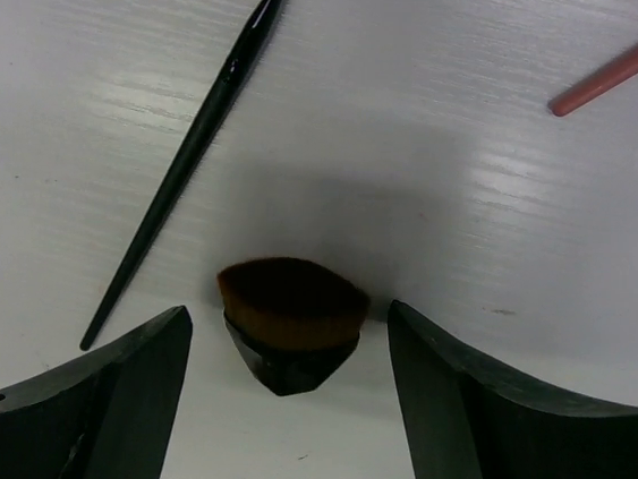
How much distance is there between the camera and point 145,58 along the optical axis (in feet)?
0.393

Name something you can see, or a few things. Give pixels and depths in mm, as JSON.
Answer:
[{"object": "thin black brush", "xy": [185, 162], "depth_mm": 131}, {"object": "pink stick", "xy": [607, 77], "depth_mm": 109}, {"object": "short brown-bristled makeup brush", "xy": [292, 321], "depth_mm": 136}]

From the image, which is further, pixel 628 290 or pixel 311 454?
pixel 311 454

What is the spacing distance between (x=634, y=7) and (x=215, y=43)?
98 mm

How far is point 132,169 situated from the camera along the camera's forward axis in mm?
137

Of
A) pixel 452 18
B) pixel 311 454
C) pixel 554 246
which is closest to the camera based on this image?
pixel 452 18

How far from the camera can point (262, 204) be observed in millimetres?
138

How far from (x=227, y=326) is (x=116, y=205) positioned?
54 mm

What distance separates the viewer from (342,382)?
0.567ft

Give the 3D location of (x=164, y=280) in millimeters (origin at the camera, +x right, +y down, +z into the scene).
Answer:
(-55, 15, 157)

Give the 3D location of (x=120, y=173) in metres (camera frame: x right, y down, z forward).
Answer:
(-0.062, -0.020, 0.138)

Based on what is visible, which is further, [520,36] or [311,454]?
[311,454]

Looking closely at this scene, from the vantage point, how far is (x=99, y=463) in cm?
8.0

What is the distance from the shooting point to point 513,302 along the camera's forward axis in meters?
0.145

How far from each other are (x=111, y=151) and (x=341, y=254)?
77mm

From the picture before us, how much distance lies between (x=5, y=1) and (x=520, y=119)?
138 millimetres

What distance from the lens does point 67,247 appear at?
6.09 inches

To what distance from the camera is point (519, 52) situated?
0.110 m
